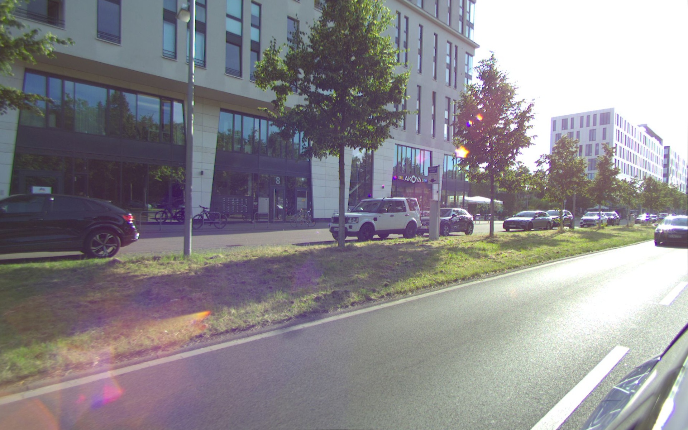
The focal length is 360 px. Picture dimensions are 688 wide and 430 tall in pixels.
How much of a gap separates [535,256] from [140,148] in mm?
19138

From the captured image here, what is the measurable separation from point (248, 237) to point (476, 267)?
1000 cm

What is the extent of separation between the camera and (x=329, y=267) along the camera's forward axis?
8276 mm

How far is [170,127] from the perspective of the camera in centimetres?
2008

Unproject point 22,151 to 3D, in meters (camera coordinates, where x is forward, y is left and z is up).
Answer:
(16.02, 14.30, 2.59)

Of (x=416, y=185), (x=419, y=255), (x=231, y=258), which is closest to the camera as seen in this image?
(x=231, y=258)

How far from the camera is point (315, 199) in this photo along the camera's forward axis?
26.6 metres

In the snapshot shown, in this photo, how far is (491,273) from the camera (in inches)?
328

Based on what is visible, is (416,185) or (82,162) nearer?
(82,162)

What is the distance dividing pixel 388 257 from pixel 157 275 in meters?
5.69

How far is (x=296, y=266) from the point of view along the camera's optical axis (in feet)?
27.1

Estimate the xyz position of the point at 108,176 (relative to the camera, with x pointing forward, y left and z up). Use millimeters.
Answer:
(18204, 11825, 1694)

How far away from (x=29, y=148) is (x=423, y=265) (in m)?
18.2

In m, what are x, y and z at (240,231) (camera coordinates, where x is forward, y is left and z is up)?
(17.69, 4.92, -0.98)

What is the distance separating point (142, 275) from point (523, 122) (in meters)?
15.8

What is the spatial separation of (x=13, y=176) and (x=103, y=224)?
11.5m

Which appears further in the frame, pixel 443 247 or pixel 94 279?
pixel 443 247

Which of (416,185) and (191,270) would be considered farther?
(416,185)

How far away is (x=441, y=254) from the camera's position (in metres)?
10.9

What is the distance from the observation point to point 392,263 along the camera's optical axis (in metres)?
9.05

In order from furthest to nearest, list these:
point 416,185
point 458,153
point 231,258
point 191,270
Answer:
point 416,185 → point 458,153 → point 231,258 → point 191,270

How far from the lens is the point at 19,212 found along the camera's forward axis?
7713mm

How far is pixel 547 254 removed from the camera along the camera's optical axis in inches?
447
